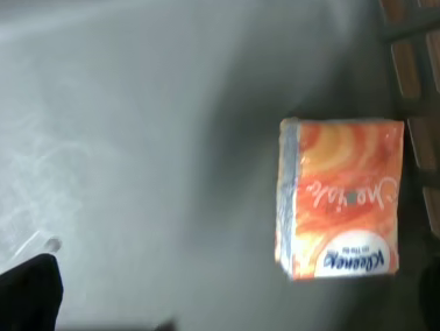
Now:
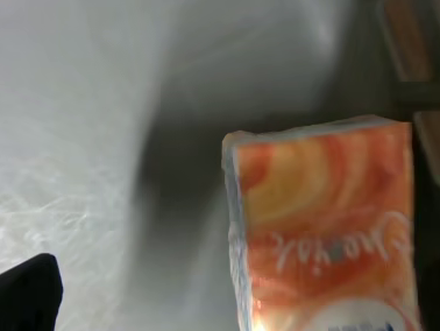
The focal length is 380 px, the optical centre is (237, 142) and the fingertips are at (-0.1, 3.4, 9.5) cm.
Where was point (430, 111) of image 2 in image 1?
[416, 118]
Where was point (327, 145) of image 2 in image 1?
[354, 129]
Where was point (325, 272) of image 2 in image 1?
[343, 210]
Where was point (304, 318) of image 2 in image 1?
[327, 240]
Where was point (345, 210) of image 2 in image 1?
[360, 172]
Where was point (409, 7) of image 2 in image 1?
[410, 52]
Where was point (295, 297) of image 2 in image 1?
[323, 225]
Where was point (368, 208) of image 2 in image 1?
[374, 172]
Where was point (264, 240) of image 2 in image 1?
[309, 185]
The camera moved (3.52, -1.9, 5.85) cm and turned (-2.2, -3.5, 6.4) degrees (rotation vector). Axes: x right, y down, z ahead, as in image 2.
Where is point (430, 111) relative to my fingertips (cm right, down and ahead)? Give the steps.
In image 1: (416, 118)
Lens distortion: small
Corrected for the turn = (416, 118) rotated by (2.2, 3.5, -6.4) degrees = (441, 80)
Parallax in y = 80 - 111 = -31 px
Pixels from centre = 80 - 142 = -62 px
Depth = (focal length * move down - pixels from centre * move ahead) / parallax = (380 * (-1.9) - (-62) * 5.85) / (-31) = (-722 - (-362.7)) / (-31) = -359.3 / (-31) = 11.6 cm
Right of the camera = (x - centre x) * depth / focal length = (430 - 237) * 11.6 / 380 = 5.9 cm
Down from the camera = (y - centre y) * depth / focal length = (111 - 142) * 11.6 / 380 = -0.9 cm
From the fingertips = (right, down, depth) - fingertips = (5.9, -0.9, 11.6) - (-0.1, 3.4, 9.5) = (6.0, -4.3, 2.1) cm
Between the fingers? no
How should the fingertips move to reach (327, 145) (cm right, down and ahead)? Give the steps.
In image 1: (354, 129)
Lens distortion: small
Corrected for the turn = (354, 129) rotated by (2.2, 3.5, -6.4) degrees = (377, 99)
Parallax in x = 377 - 327 = 50 px
Pixels from centre = 377 - 237 = 140 px
Depth = (focal length * move right - pixels from centre * move ahead) / parallax = (380 * 3.52 - 140 * 5.85) / 50 = (1337.6 - 819) / 50 = 518.6 / 50 = 10.4 cm
Right of the camera = (x - centre x) * depth / focal length = (327 - 237) * 10.4 / 380 = 2.5 cm
Down from the camera = (y - centre y) * depth / focal length = (145 - 142) * 10.4 / 380 = 0.1 cm
From the fingertips = (right, down, depth) - fingertips = (2.5, 0.1, 10.4) - (-0.1, 3.4, 9.5) = (2.6, -3.3, 0.9) cm
Between the fingers? no
